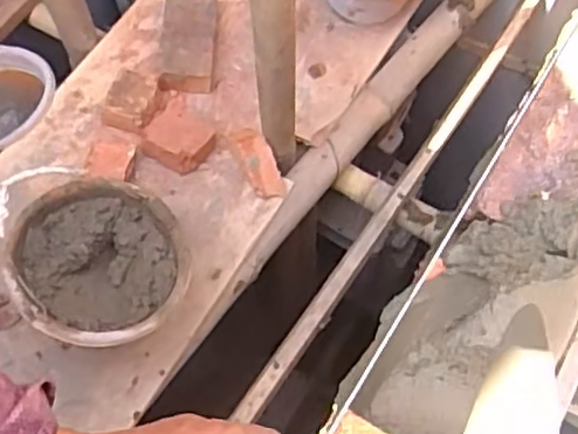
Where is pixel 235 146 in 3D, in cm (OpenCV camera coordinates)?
(-9.0, -11.8, 125.9)

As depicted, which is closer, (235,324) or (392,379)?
(392,379)

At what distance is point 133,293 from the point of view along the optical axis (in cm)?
105.3

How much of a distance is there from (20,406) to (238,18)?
1.261 m

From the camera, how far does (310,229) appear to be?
82.46 inches

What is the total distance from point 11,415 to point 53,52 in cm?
137.6

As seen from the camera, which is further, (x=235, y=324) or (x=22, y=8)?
(x=235, y=324)

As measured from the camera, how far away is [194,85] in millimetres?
1374

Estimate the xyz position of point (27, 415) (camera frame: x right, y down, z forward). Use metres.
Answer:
(-0.109, 0.083, 0.311)

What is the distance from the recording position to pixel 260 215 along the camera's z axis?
1.283m

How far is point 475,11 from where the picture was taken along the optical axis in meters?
1.589

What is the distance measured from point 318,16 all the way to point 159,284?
0.719 m

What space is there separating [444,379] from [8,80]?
51.09 inches

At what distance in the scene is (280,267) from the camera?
212.0 centimetres

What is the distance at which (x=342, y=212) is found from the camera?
6.728 feet

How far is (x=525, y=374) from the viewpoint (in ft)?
0.960

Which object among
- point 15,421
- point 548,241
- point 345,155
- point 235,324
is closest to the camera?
point 15,421

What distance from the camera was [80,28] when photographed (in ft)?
4.398

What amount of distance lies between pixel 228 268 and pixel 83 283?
0.823ft

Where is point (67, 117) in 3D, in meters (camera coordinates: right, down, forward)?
(-0.396, -0.177, 1.338)

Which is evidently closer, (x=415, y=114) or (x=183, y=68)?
(x=183, y=68)

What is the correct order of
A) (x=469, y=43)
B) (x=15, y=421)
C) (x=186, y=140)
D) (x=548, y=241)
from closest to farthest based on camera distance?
(x=15, y=421), (x=548, y=241), (x=186, y=140), (x=469, y=43)

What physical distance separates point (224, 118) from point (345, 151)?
0.792 ft
